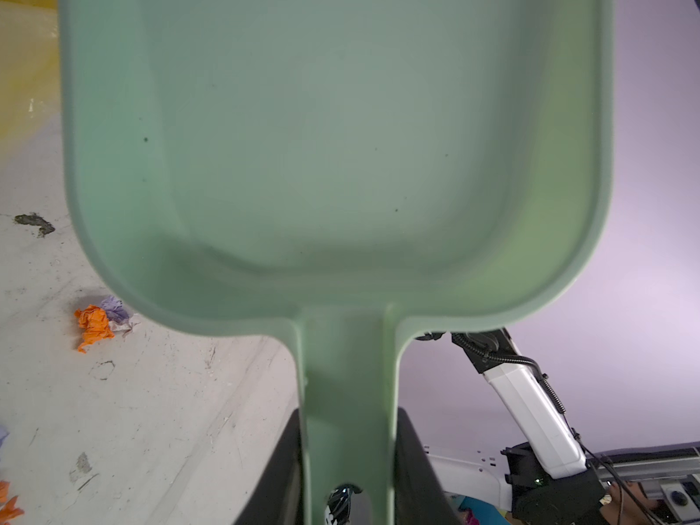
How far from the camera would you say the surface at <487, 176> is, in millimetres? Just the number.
95
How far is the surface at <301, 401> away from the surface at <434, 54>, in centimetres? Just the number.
10.2
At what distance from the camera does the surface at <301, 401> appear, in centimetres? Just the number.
7.7
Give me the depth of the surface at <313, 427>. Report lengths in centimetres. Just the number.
7.7
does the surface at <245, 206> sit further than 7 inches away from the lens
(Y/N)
N
